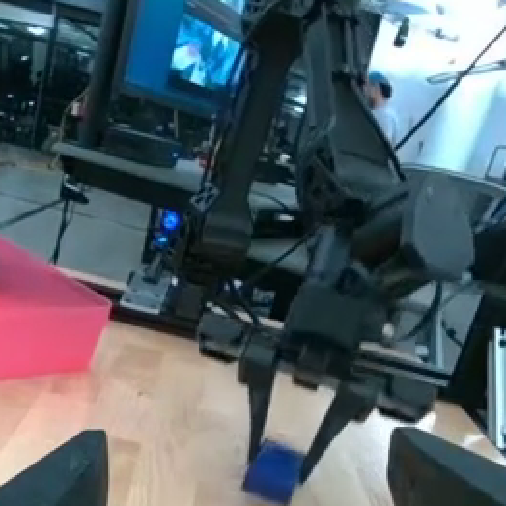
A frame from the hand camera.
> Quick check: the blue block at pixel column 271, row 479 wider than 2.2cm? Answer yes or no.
yes
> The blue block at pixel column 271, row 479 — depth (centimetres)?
It's roughly 44.5cm from the lens.
